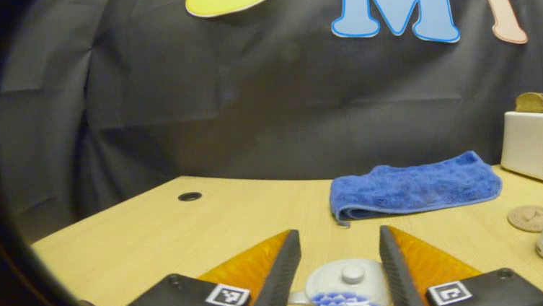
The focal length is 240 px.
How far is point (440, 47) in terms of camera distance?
404 millimetres

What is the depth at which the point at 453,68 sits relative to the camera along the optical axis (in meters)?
0.407

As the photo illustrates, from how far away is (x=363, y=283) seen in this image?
0.371 ft

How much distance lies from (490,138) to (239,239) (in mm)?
663

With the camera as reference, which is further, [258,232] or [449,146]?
[449,146]

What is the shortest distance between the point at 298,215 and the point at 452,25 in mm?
636

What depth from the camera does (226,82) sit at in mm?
563

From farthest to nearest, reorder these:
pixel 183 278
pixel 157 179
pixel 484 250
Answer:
pixel 157 179
pixel 484 250
pixel 183 278

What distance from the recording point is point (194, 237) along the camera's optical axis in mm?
341

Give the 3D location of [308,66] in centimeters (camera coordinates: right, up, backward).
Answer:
(7.9, 22.9, -50.5)

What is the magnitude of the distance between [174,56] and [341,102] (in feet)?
1.572

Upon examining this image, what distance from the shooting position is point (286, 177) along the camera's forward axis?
0.603 metres

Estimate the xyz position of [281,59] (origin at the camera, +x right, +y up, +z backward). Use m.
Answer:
(0.014, 0.249, -0.516)

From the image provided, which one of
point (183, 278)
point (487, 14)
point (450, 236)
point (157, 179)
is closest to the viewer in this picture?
point (183, 278)

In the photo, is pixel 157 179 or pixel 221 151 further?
pixel 157 179

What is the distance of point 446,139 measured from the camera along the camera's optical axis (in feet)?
1.511

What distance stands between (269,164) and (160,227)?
1.097ft

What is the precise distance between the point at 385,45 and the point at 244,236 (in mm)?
539

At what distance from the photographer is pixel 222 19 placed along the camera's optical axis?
514 mm

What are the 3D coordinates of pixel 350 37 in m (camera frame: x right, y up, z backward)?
(0.170, 0.308, -0.460)

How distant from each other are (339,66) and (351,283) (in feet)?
1.649

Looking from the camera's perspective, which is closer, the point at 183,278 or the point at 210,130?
the point at 183,278

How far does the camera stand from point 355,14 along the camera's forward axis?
1.440ft
